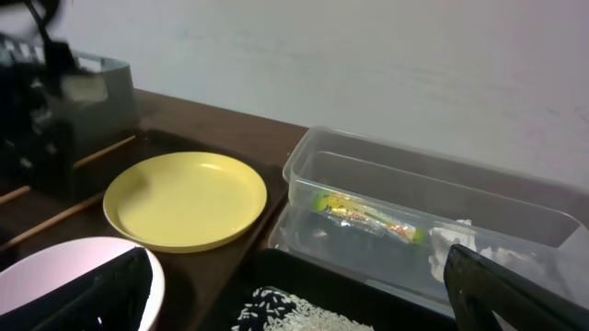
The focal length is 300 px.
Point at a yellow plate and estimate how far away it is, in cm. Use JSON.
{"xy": [185, 200], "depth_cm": 37.1}
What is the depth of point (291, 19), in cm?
54.9
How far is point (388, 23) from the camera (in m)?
0.508
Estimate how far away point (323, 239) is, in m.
0.338
